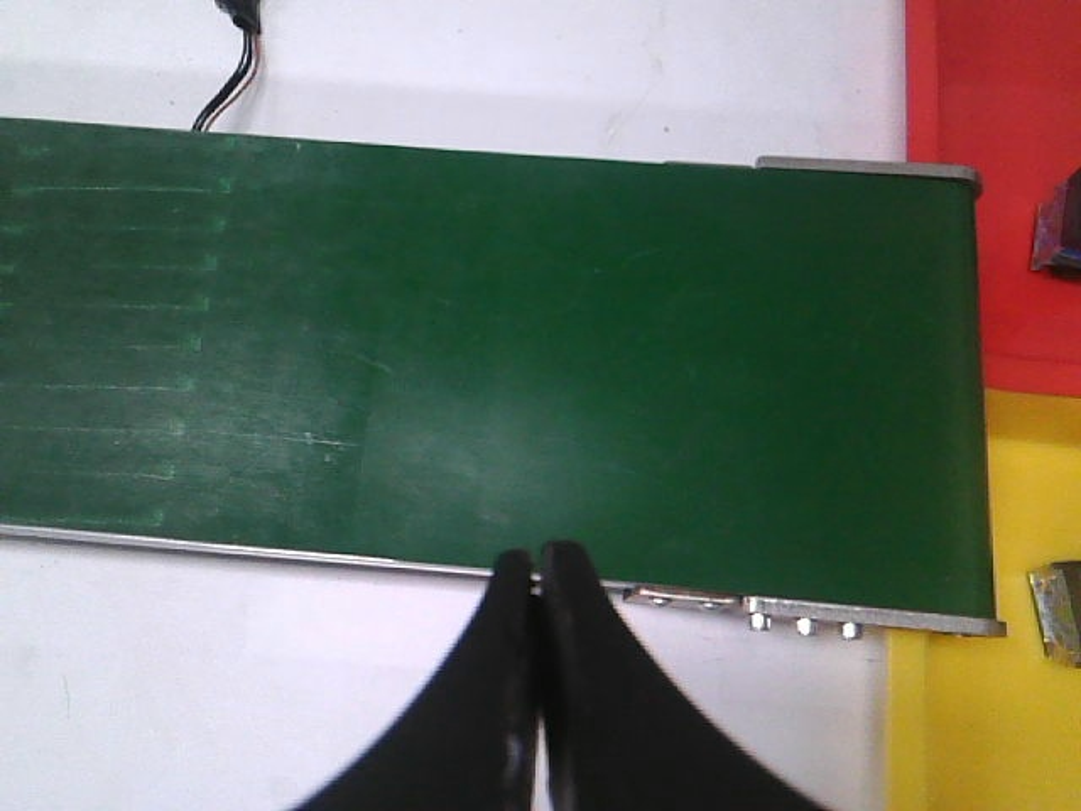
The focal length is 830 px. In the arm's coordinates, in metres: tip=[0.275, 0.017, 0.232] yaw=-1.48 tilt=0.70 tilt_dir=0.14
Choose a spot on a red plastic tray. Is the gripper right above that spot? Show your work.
Red plastic tray: pixel (992, 63)
Spot straight below the gripper: (575, 650)
Error right in the image ~ 0.199 m
Error up in the image ~ 0.254 m
Image right, in the arm's axes = (cos(yaw), sin(yaw)) = (cos(-1.48), sin(-1.48)) = (0.091, -0.996)
Image up, in the arm's axes = (-sin(yaw), cos(yaw)) = (0.996, 0.091)
Move = error right * image right + error up * image up = 0.199 * (0.091, -0.996) + 0.254 * (0.996, 0.091) = (0.271, -0.175) m
Goal = tip + move = (0.275, 0.017) + (0.271, -0.175) = (0.546, -0.158) m
Length of the move = sqrt(0.271**2 + (-0.175)**2) = 0.323 m
Lined up (within 0.02 m)? 0.323 >= 0.02, so no
